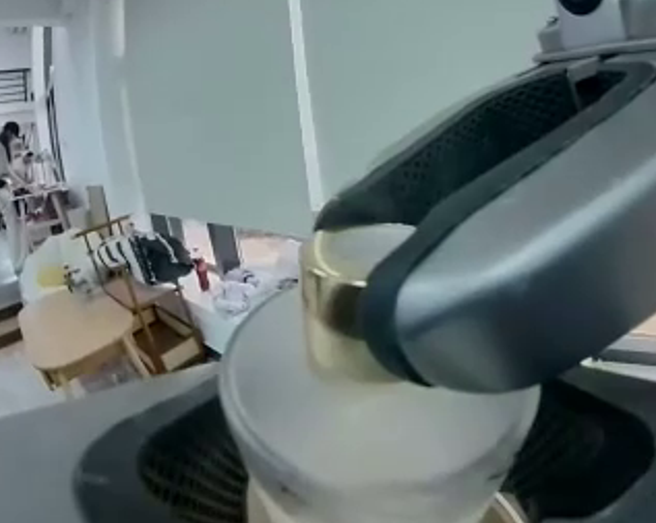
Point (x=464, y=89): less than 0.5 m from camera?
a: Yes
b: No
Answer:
b
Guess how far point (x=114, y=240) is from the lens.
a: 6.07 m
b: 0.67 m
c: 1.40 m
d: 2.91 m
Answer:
c
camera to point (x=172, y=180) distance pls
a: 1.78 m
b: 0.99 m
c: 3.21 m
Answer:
a
